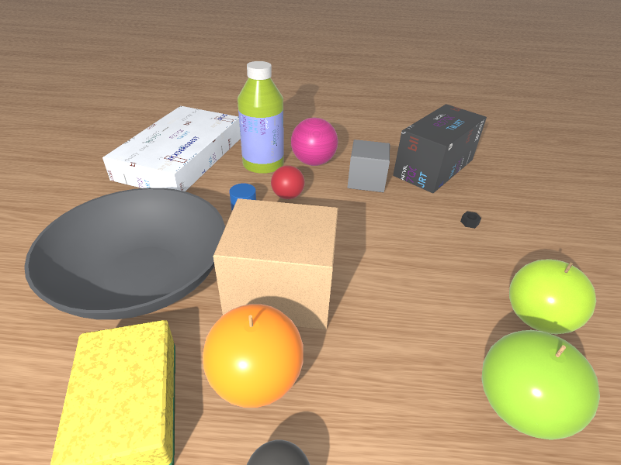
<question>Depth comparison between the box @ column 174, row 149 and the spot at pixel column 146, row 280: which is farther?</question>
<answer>The box @ column 174, row 149.</answer>
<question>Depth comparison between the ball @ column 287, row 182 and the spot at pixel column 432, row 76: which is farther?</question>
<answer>The spot at pixel column 432, row 76.</answer>
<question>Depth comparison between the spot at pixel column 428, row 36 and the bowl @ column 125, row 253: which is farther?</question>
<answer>The spot at pixel column 428, row 36.</answer>
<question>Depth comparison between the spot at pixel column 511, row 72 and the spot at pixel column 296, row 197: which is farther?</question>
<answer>The spot at pixel column 511, row 72.</answer>
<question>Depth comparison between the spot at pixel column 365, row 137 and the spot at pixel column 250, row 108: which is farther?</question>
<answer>The spot at pixel column 365, row 137.</answer>
